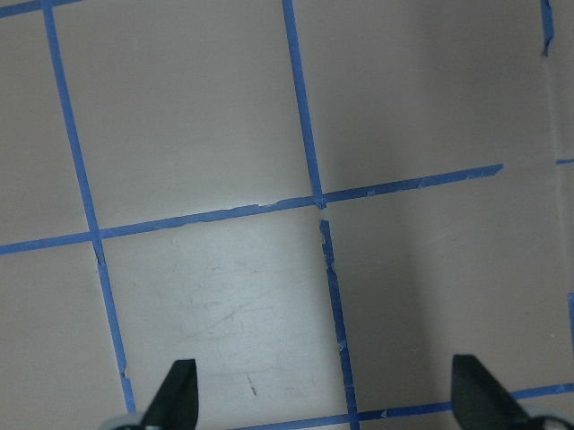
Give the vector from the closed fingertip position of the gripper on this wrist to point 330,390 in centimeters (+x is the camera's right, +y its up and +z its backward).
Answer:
(3.2, -13.0, -28.9)

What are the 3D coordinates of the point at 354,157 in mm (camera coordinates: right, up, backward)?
(66, 60, -422)

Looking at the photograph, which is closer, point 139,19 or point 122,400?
point 139,19

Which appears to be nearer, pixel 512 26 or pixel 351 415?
pixel 512 26

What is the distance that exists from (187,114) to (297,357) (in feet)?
0.92

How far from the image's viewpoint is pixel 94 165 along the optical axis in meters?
0.43

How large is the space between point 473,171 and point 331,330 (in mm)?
218

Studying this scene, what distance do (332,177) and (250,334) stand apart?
7.42 inches

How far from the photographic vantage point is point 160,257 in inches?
17.40

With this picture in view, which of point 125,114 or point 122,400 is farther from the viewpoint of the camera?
point 122,400

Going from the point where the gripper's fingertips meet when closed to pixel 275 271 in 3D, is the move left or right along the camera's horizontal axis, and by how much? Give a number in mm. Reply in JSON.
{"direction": "left", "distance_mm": 27}

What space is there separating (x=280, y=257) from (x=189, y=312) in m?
0.12

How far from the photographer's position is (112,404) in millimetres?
462

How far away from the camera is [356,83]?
414 mm

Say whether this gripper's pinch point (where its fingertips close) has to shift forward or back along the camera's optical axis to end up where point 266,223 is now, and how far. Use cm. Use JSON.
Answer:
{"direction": "forward", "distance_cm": 27.3}

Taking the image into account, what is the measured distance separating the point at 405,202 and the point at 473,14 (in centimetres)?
19.2

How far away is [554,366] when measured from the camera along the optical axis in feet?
1.43

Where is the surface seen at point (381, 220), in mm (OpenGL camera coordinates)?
(95, -4, -427)

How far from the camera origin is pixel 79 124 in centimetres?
43.1

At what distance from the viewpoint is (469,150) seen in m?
0.42

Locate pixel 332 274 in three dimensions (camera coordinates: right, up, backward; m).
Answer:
(0.045, -0.061, -0.436)

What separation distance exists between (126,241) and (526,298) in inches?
16.62

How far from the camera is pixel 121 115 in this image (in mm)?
427

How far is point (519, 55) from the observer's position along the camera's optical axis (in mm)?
404

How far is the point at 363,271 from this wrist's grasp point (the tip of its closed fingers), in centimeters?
28.1
